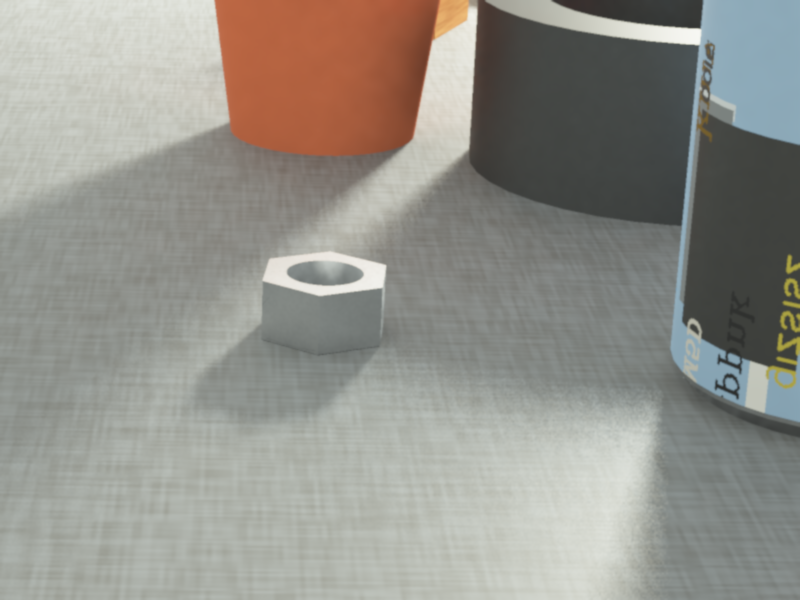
Query: Check whether the distance from the camera to the nut near (x=323, y=303) exceeds 100 centimeters.
Result: No
Query: In the actual world, the nut near (x=323, y=303) is how far from the point at (x=71, y=77)? Answer in a sentence.
Result: A string stretched from the nut near (x=323, y=303) to the point at (x=71, y=77) would measure 25.1 centimeters.
Query: What distance is the point at (x=493, y=354) from the camera at? Answer in a sentence.
Result: The point at (x=493, y=354) appears at a camera distance of 44.3 centimeters.
Query: Tell me how far into the scene the point at (x=576, y=217) sits, measured from the camera. Answer in a sentence.
Result: The point at (x=576, y=217) appears at a camera distance of 54.0 centimeters.
